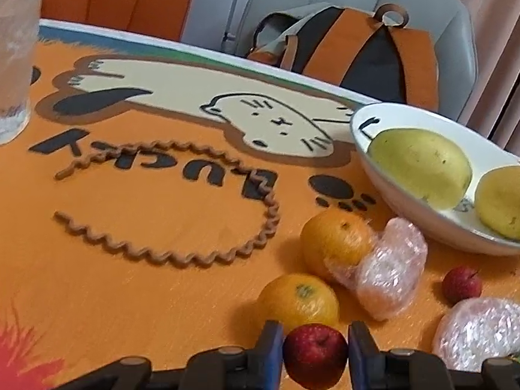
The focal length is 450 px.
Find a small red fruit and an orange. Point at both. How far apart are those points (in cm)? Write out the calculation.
Small red fruit: at (315, 354), depth ≈ 12.4 cm
Orange: at (299, 303), depth ≈ 19.5 cm
Difference across the image ≈ 0.8 cm
Depth difference = 19.5 - 12.4 = 7.1 cm
Total distance = sqrt(difference across the image^2 + depth difference^2) = sqrt(0.8^2 + 7.1^2) = 7.1 cm
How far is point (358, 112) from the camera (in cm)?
37.4
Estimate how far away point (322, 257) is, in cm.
24.3
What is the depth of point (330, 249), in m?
0.241
